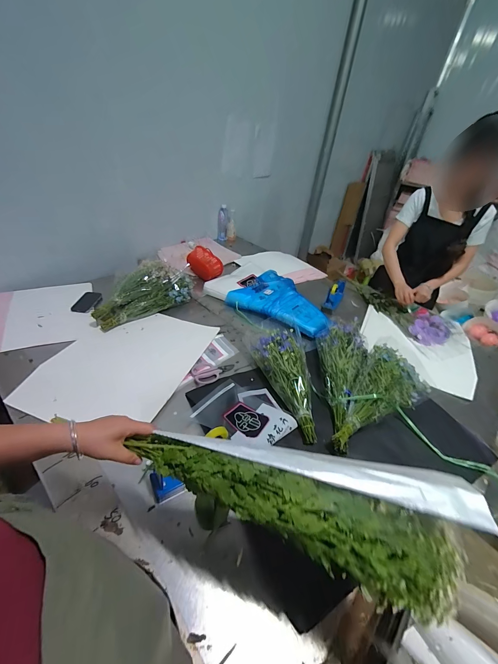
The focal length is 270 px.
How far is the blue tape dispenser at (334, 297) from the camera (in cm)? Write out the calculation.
Edges: (342, 280), (327, 314)
Physical size ≈ 18.9 cm
Size in pixels = sqrt((342 - 327)^2 + (314 - 280)^2) = 37 px
Depth = focal length * physical size / size in pixels = 270 * 18.9 / 37 = 137.9 cm
